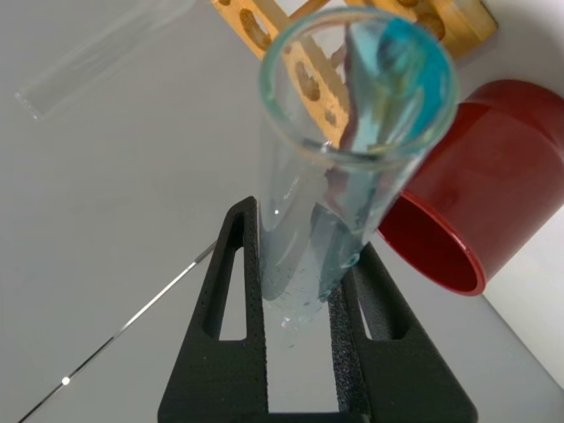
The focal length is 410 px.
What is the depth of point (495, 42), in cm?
20.6
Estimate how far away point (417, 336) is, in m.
0.081
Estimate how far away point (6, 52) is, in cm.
36.9
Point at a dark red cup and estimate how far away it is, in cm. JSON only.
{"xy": [486, 191], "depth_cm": 18.6}
